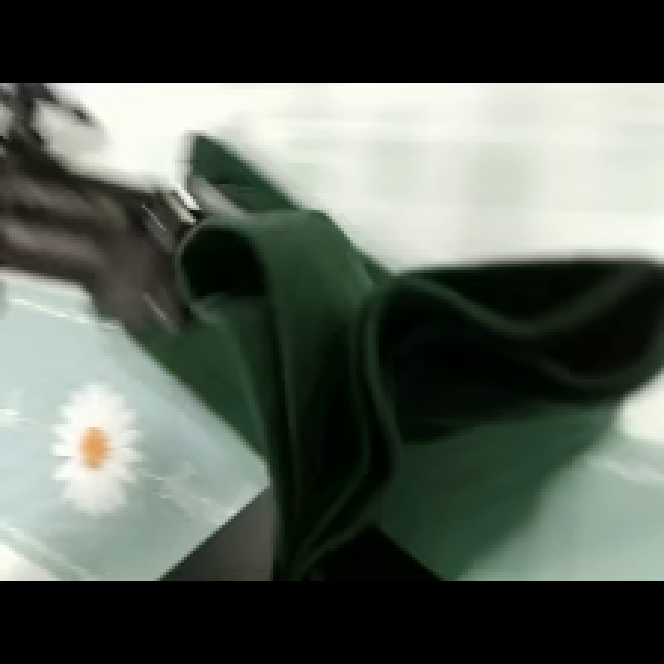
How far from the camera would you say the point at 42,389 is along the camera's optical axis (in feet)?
2.270

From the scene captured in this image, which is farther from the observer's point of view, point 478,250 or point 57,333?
point 57,333

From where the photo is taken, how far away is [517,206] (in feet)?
1.391

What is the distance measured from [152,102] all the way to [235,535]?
553 millimetres

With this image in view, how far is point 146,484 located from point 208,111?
1.068ft

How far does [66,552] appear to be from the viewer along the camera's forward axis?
649 millimetres

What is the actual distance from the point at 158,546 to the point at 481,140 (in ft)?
1.333

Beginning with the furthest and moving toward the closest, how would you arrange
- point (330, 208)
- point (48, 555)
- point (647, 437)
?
point (48, 555) > point (330, 208) > point (647, 437)

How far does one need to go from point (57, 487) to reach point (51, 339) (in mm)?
149

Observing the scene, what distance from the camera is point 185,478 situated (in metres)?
0.570

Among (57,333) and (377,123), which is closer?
(377,123)

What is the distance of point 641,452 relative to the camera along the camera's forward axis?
1.236 feet

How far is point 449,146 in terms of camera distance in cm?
45.0

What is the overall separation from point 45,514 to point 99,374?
0.500ft

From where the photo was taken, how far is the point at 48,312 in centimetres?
69.6

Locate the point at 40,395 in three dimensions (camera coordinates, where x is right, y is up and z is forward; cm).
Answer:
(-25.3, -2.7, 69.3)

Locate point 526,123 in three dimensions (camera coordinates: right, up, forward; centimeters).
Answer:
(14.7, 15.3, 42.2)

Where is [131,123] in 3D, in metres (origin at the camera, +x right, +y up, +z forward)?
(-0.146, 0.229, 0.633)

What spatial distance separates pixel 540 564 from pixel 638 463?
8.1 cm

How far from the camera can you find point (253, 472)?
0.527 meters

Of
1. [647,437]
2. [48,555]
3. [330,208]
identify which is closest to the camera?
[647,437]

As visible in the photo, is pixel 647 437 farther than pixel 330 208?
No

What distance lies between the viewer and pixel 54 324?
68.9cm
